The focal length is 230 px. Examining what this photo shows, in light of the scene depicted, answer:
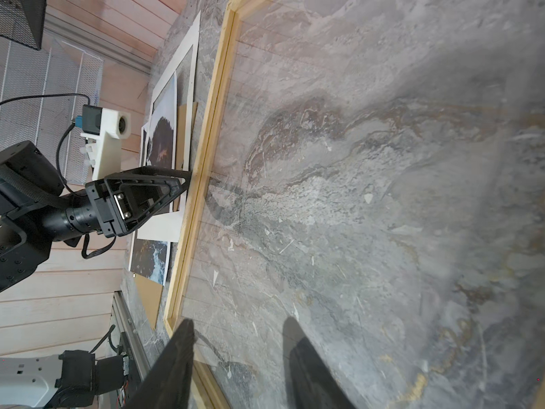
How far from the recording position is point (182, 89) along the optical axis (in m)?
0.432

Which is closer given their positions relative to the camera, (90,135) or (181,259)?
(90,135)

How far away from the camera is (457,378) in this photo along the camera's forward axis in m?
0.122

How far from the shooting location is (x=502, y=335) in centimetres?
11.4

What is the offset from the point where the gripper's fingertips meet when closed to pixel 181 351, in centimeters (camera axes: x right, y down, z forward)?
(-1.4, -0.4, -2.2)

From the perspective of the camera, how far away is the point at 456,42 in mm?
135

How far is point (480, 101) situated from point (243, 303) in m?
0.220

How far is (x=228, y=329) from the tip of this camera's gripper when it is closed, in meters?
0.174

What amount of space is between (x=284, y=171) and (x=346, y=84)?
79mm

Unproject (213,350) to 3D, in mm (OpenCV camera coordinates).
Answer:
(-71, 159, 262)

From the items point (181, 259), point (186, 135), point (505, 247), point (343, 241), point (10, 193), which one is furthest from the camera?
point (186, 135)

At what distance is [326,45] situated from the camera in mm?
194

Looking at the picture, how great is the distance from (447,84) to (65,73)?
74.8 cm

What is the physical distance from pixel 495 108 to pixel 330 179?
8.6 centimetres

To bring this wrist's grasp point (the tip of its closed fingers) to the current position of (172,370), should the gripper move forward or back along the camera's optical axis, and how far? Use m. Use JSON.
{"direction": "back", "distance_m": 0.030}

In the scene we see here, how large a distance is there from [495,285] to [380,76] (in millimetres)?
122

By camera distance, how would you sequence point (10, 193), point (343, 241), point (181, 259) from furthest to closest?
point (181, 259) > point (10, 193) > point (343, 241)

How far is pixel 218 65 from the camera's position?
29.5 centimetres

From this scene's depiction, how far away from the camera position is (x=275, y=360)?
0.197 m

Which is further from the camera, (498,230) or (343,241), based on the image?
(343,241)

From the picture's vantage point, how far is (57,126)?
49.9cm

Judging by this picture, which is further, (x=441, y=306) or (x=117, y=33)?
(x=117, y=33)

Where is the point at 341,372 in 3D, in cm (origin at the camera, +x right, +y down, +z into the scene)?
(4.3, 10.1, 15.8)

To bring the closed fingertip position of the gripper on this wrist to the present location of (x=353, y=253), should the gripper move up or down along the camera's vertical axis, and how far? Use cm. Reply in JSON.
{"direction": "up", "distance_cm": 1.9}

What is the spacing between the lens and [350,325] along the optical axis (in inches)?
6.19

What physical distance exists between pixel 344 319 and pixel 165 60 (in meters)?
0.665

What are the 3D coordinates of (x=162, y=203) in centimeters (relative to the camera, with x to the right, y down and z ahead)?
(-13.0, -0.1, 25.1)
